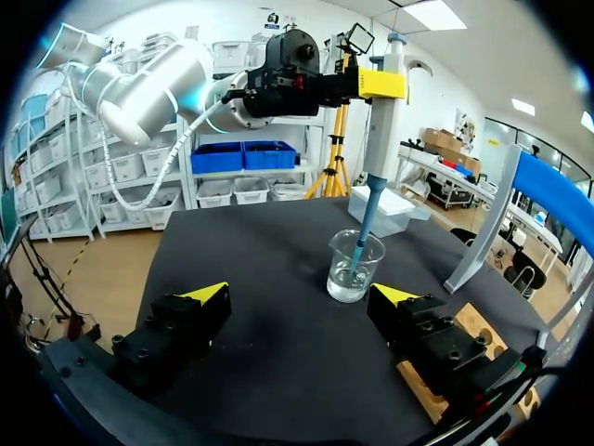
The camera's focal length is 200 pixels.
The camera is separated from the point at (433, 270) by 0.30 metres.
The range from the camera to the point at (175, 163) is 1.44 metres.
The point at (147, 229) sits 1.50 metres from the camera.
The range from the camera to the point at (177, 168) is 1.44 metres.
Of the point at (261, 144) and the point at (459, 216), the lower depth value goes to the point at (261, 144).
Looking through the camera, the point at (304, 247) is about 0.35 metres away.
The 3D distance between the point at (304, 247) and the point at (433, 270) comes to 0.25 metres.
